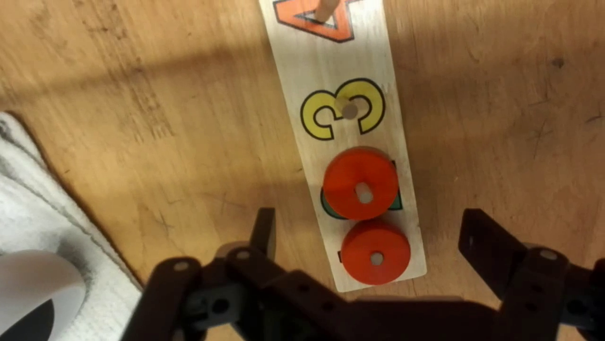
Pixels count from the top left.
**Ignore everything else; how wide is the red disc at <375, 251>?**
3.7 cm

